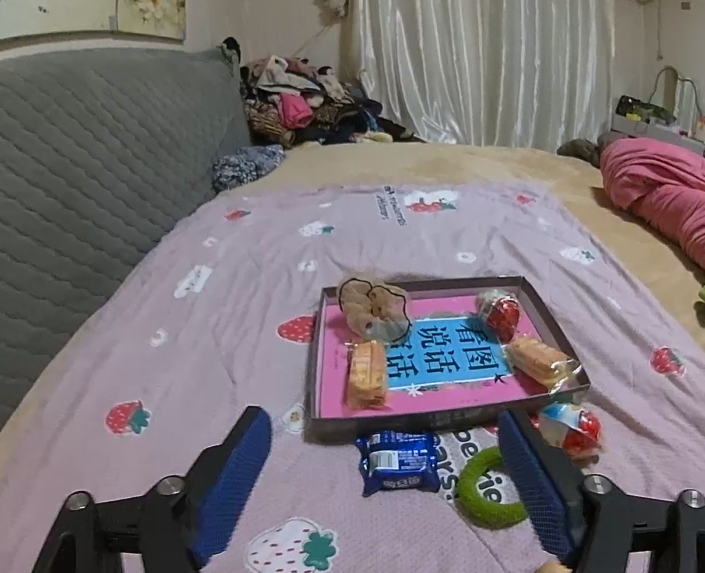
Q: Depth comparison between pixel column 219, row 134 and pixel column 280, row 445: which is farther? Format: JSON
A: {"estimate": "pixel column 219, row 134"}
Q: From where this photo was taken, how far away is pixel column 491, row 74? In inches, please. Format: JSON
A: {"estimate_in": 86.0}
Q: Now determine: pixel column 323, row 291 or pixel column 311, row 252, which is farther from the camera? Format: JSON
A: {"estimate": "pixel column 311, row 252"}
